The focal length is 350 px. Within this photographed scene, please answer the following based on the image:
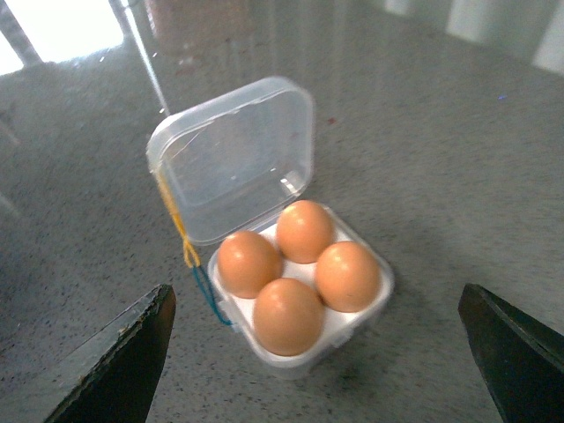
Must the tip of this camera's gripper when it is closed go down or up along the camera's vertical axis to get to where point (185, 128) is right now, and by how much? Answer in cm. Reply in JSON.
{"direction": "up", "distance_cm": 6.7}

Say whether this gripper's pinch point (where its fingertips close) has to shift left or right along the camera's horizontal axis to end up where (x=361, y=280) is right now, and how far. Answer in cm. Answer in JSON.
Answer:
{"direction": "right", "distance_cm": 3.9}

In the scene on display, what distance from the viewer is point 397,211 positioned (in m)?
0.31

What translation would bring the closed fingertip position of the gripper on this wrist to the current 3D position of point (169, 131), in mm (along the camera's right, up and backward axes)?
(-65, 65, -76)

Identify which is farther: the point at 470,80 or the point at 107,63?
the point at 107,63

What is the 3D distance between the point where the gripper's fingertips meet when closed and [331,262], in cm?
11.3

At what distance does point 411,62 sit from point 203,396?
1.611 feet

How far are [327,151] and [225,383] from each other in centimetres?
24.9

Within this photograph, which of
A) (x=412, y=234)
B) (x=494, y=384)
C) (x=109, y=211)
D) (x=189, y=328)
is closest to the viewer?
(x=494, y=384)

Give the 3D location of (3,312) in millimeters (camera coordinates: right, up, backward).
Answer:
(-223, -77, -277)

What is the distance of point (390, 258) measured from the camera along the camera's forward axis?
27.4 centimetres

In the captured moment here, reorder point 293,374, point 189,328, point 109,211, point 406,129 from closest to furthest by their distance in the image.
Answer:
point 293,374
point 189,328
point 109,211
point 406,129

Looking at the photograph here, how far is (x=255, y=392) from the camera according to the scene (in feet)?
0.71

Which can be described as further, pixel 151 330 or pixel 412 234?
pixel 412 234

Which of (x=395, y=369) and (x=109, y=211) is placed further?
(x=109, y=211)

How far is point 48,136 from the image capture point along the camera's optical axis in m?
0.45

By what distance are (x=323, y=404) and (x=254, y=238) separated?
4.29 inches

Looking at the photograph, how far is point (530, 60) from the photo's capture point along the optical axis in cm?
45.8

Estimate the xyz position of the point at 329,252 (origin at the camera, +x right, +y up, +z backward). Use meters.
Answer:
(0.028, -0.022, -0.216)

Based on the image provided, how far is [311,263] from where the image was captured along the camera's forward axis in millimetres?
243

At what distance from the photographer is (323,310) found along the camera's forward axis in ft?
0.71

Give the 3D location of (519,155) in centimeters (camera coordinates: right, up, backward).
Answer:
(22.9, 5.9, -33.6)

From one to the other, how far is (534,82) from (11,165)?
2.087ft

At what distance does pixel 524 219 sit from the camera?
0.928ft

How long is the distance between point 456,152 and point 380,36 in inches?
12.46

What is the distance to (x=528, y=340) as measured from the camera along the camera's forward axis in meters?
0.07

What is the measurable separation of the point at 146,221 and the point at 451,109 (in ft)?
1.17
